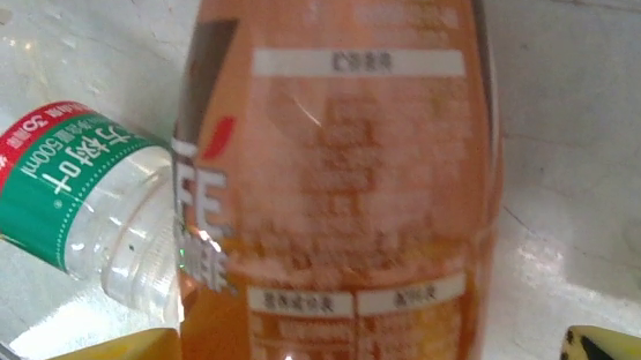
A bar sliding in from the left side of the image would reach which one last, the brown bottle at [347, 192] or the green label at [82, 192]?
the brown bottle
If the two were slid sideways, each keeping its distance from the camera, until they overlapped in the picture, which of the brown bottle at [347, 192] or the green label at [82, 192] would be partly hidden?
the green label
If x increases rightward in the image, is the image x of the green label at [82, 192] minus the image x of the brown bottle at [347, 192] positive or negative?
negative
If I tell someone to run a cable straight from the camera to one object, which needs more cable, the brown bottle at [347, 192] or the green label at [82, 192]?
the green label
